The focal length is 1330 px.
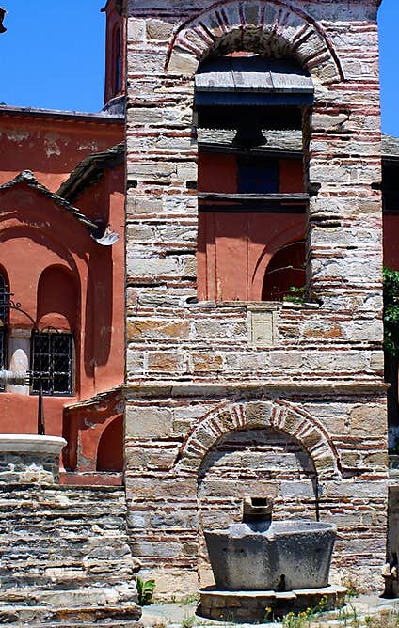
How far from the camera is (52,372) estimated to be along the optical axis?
22998mm

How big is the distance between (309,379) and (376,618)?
2.80m

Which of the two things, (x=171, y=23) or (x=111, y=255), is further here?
(x=111, y=255)

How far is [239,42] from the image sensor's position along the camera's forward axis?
46.8 feet

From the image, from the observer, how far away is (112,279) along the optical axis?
76.8 feet

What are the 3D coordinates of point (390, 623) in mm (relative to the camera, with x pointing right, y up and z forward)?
(1572, -2547, 11196)

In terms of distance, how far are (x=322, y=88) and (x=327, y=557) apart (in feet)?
16.4

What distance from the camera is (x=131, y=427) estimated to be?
43.7 ft

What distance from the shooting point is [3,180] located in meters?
27.8

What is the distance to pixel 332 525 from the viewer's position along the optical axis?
1211cm

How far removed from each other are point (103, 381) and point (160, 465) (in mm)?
9842

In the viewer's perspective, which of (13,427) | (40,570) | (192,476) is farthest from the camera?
(13,427)

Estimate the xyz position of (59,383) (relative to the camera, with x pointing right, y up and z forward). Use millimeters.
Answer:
(-2393, -1177, 23026)

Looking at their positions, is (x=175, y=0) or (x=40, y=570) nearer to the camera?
(x=40, y=570)

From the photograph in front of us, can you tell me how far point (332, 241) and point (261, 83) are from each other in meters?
1.90

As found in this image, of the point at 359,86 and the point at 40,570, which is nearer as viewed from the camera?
the point at 40,570

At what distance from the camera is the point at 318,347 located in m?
13.6

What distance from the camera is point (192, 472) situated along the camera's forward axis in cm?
1328

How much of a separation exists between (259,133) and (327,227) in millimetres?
2251

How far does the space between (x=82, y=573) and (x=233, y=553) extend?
1.42 m

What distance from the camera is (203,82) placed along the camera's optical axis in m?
14.2

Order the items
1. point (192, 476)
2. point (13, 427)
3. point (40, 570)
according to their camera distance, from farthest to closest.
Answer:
point (13, 427) → point (192, 476) → point (40, 570)

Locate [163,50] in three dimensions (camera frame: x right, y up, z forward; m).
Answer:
(-0.38, 2.78, 13.89)
